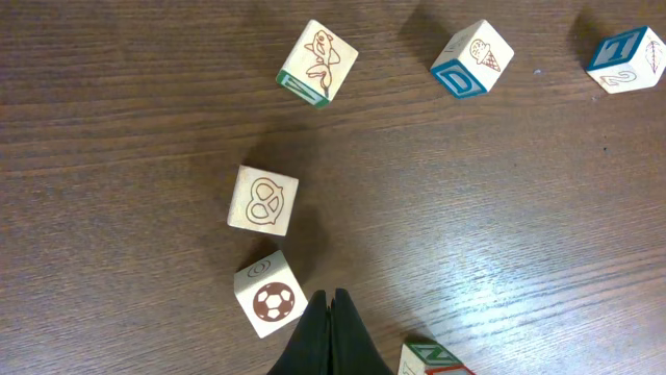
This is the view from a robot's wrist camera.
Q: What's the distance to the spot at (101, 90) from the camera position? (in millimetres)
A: Around 173 millimetres.
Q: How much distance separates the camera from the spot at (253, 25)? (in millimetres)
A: Roughly 191 millimetres from the viewpoint.
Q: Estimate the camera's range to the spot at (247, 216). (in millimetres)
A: Close to 168 millimetres.
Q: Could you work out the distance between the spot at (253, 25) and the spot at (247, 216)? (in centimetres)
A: About 10.8 centimetres.
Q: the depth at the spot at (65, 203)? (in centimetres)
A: It's 17.2 centimetres away.
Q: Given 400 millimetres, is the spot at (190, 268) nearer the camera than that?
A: yes
